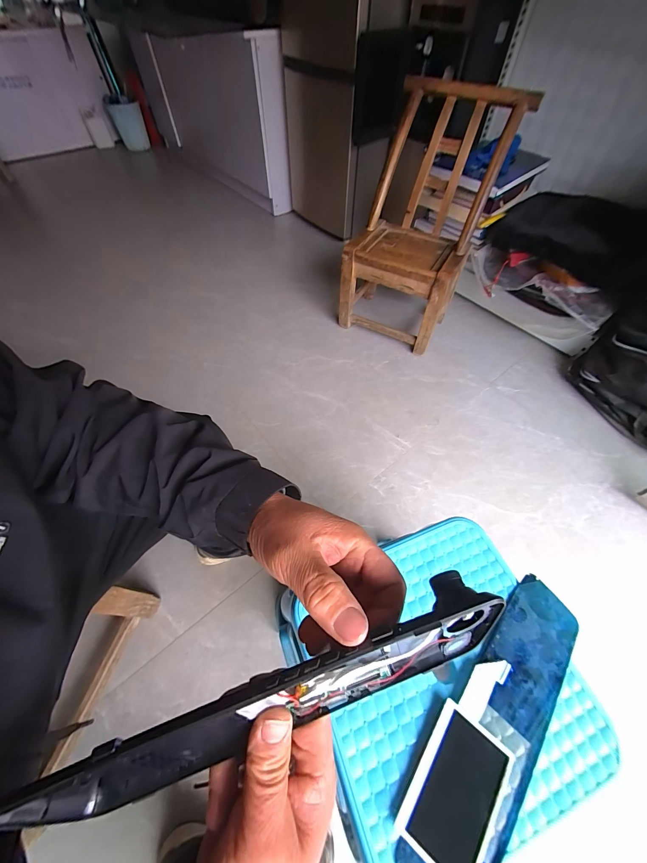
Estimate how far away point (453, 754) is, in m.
0.278
